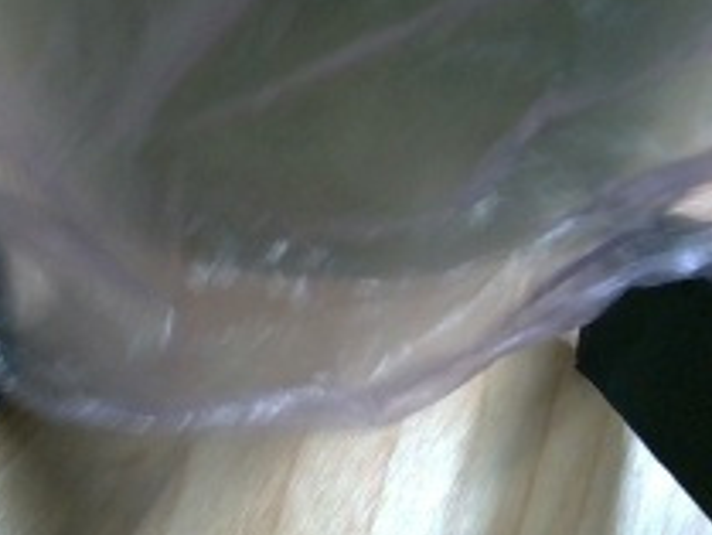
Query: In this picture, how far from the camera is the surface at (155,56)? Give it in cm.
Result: 9.7cm
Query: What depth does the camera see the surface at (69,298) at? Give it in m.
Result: 0.082m
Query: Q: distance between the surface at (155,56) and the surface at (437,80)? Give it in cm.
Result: 3.9cm
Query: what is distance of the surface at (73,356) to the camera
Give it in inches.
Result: 3.2in
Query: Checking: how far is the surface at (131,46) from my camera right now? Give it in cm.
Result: 9.7cm
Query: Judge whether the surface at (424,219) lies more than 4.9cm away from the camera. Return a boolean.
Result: true
